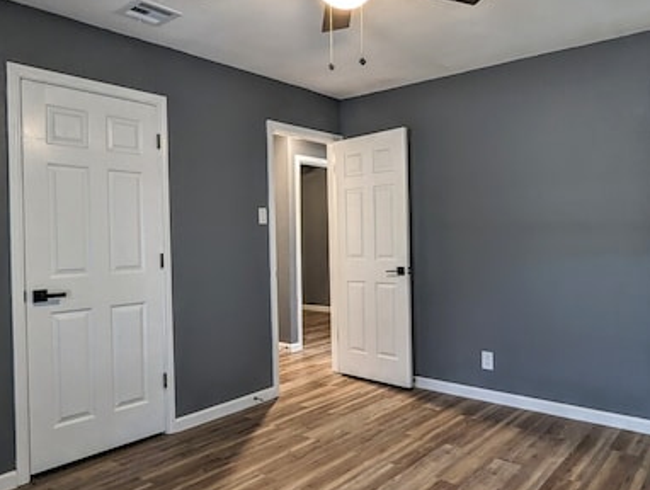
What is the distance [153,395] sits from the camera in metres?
3.33

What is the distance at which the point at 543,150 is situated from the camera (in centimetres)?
355

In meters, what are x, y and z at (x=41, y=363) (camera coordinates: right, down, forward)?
(-1.52, 0.64, 2.85)

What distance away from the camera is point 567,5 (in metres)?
2.78

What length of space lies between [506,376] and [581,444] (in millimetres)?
795

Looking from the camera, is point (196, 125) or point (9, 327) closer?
point (9, 327)

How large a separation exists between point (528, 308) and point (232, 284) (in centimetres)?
214

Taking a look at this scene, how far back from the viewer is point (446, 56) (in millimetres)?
3600

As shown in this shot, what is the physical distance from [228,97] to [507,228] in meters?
2.25

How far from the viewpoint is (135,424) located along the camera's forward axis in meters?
3.24

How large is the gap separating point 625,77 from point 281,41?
2.20 meters

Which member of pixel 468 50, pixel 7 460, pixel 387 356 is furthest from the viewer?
pixel 387 356

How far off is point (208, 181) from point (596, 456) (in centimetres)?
297

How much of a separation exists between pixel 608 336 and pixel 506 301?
0.71 m

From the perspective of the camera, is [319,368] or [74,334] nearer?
[74,334]

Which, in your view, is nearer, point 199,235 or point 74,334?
point 74,334

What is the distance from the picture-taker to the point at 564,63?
11.3 feet

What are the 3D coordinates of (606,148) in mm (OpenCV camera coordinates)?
(1843, -627, 3277)

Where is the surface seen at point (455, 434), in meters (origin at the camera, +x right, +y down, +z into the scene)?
(0.83, 1.20, 3.23)

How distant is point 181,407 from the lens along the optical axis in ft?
11.3

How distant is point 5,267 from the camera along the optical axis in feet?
8.90

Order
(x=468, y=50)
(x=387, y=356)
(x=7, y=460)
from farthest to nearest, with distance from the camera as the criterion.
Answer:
(x=387, y=356) > (x=468, y=50) > (x=7, y=460)

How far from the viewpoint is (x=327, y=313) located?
8044mm
